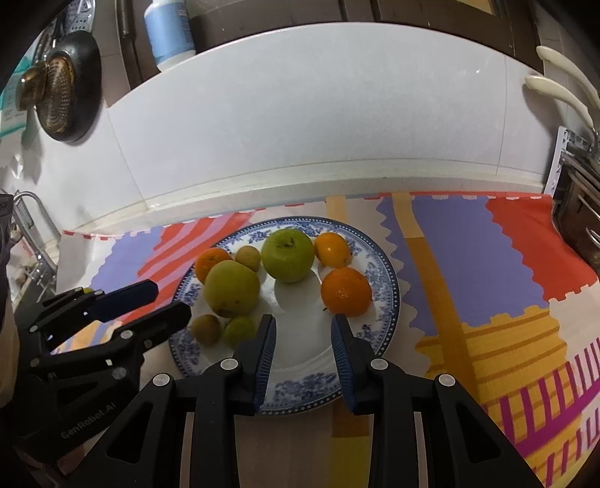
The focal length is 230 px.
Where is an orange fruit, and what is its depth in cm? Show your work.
Position in the image: (344, 288)
Edges: (320, 292), (371, 292)
Size in the image = 371 - 320 = 51 px
True size ≈ 3.9 cm
Depth = focal length · true size / size in the image = 230 · 3.9 / 51 = 17.6 cm
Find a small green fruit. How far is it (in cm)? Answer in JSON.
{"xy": [240, 329], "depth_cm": 17.3}
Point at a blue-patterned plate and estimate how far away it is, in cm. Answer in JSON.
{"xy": [303, 380], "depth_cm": 14.5}
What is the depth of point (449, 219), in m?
0.25
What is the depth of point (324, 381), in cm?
14.1
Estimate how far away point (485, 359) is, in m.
0.13
